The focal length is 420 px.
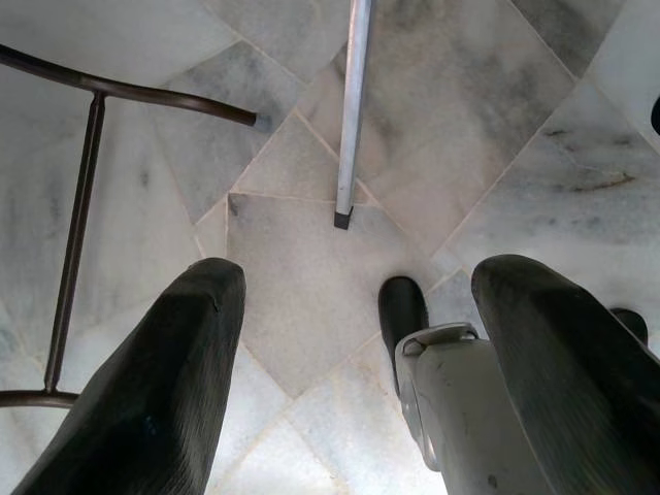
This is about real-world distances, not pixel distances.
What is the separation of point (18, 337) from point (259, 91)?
0.579 meters

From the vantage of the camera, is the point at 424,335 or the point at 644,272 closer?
the point at 424,335

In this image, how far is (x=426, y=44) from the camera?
61.7 cm

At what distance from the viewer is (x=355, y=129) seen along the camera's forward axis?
0.462 meters

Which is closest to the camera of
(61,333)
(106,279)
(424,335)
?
(424,335)

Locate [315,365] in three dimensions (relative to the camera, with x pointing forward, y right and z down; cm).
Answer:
(63.5, -2.9, 18.6)

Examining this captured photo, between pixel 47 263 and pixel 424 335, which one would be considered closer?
pixel 424 335

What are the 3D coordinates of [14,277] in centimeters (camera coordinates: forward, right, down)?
(69.2, -53.8, 5.7)

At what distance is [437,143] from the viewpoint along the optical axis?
0.617 metres

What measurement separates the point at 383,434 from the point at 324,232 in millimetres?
319

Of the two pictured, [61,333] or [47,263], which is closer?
[61,333]

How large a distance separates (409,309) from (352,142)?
0.827 ft

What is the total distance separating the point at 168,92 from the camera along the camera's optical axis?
0.554 m

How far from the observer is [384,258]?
62.5 centimetres

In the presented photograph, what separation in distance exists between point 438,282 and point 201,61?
504 millimetres

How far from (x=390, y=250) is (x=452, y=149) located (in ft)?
0.577

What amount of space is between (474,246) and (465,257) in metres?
0.020

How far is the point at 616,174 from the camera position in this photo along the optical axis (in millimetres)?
590

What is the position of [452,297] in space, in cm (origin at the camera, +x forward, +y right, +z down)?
(61.4, 17.5, 7.9)

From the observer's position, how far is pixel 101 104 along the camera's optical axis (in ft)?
1.791

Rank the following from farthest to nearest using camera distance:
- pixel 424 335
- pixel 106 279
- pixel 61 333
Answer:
pixel 106 279 → pixel 61 333 → pixel 424 335

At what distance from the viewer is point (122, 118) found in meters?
0.667

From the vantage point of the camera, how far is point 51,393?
540 mm
